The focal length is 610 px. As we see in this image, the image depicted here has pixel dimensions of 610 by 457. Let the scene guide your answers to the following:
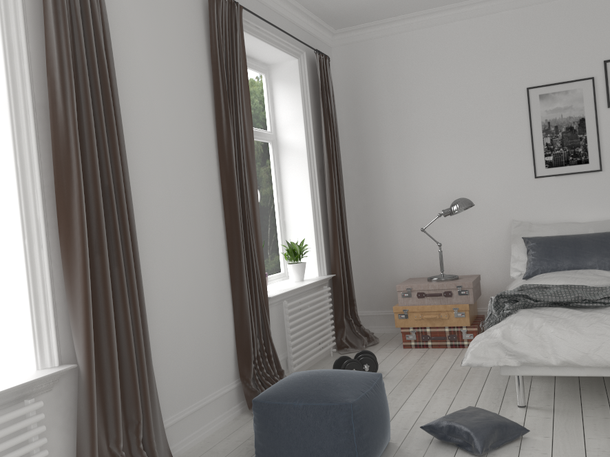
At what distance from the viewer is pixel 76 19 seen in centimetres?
266

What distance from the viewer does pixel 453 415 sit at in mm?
3110

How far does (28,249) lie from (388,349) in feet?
11.5

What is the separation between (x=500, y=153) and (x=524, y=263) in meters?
1.08

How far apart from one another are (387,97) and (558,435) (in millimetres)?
3741

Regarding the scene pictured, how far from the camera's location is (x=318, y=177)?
5.51 m

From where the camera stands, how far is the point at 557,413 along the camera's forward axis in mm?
3339

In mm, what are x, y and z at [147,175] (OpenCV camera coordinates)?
(-835, -283, 3245)

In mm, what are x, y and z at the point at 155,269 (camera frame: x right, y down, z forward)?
(-791, 217, 3244)

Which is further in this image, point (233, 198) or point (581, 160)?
point (581, 160)

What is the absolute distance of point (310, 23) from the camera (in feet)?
18.3

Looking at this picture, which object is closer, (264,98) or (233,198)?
(233,198)

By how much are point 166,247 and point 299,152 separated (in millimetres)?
2343

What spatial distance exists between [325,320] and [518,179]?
2168 millimetres

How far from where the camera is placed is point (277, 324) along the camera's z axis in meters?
4.51

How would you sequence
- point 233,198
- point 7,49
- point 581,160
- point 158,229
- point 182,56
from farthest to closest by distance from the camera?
point 581,160 > point 233,198 > point 182,56 > point 158,229 > point 7,49

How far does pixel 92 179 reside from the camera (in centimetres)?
265

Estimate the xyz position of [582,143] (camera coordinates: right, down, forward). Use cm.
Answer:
(241, -74, 529)

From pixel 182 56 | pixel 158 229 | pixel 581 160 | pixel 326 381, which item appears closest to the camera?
pixel 326 381

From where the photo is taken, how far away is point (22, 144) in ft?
8.31

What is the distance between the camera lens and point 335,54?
613 cm

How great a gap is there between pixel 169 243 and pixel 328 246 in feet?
8.01

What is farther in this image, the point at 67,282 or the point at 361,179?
the point at 361,179
